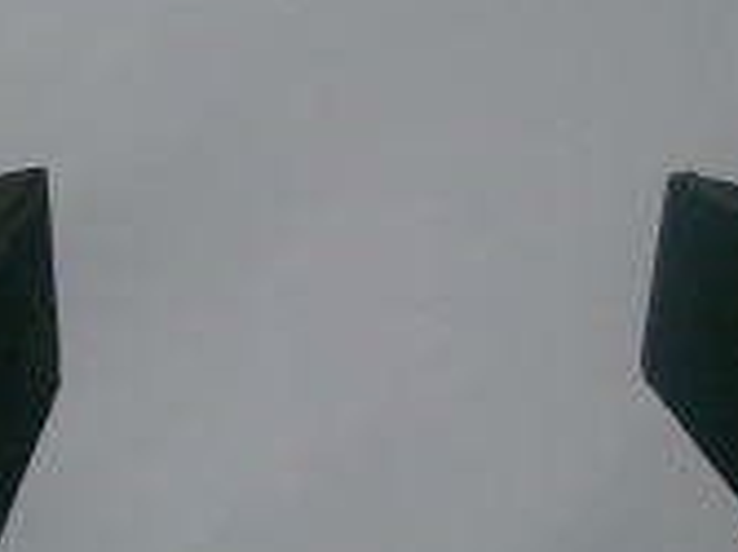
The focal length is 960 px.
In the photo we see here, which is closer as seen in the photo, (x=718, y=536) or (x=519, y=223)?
(x=718, y=536)

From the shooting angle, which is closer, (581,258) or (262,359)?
(262,359)

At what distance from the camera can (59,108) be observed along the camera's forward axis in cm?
25.6

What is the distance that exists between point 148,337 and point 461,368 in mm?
82

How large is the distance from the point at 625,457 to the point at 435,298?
0.206ft

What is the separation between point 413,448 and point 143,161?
104 millimetres

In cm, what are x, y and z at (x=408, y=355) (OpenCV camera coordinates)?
(0.9, 2.0, 25.3)

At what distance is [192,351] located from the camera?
236 millimetres

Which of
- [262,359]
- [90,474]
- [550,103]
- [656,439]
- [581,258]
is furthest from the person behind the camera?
[550,103]

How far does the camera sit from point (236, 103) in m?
0.27

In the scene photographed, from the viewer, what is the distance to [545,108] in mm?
308

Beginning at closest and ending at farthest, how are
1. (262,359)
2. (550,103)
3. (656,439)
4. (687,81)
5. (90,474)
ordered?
(90,474) < (262,359) < (656,439) < (550,103) < (687,81)

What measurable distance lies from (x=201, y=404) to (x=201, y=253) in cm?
4.1

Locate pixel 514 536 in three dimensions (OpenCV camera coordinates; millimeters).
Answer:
(34, 62, 240)

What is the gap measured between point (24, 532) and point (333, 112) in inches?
5.71

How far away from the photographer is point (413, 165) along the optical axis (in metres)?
0.28

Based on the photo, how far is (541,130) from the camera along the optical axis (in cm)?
30.2

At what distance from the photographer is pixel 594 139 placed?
0.31m

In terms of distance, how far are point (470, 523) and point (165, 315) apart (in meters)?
0.09

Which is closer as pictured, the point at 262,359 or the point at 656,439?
the point at 262,359

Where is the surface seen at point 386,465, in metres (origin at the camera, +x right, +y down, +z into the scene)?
(0.003, 0.046, 0.238)

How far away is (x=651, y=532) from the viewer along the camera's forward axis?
0.824ft

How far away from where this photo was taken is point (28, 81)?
0.839 ft
